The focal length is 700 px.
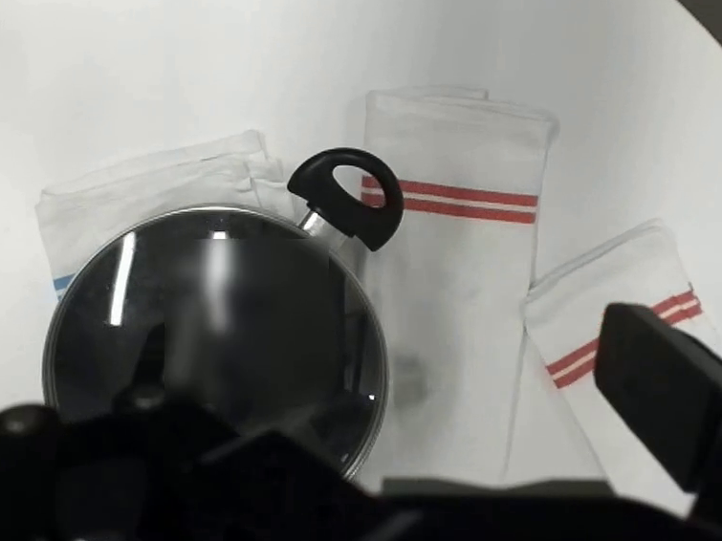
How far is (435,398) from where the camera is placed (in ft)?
2.115

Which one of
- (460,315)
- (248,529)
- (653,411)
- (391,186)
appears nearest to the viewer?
(248,529)

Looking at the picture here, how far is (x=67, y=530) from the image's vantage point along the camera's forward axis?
0.098 m

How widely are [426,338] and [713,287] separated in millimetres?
257

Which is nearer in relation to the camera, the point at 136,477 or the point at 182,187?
the point at 136,477

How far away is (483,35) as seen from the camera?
60.2 cm

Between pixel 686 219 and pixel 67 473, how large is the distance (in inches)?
25.41

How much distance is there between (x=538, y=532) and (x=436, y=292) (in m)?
0.535

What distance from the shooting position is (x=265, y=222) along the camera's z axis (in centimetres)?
49.6

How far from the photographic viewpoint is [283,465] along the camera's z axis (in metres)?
0.093

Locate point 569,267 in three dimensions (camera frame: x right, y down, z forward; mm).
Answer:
(180, -3, 642)

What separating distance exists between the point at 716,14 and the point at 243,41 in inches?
46.17

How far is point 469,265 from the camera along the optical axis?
0.627m

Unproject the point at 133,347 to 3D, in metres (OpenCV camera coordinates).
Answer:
(-0.169, 0.057, 0.506)

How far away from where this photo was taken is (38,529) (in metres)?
0.083

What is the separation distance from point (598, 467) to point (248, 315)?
0.371 meters

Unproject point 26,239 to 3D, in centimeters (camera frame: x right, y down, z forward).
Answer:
(-28.9, -2.7, 57.7)

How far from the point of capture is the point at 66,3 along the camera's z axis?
0.551 meters

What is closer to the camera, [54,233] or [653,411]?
[653,411]

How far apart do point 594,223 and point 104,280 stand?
417 mm

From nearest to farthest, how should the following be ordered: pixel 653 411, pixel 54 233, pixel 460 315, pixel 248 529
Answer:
pixel 248 529
pixel 653 411
pixel 54 233
pixel 460 315

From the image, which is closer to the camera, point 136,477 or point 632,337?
point 136,477

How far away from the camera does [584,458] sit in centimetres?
67.5
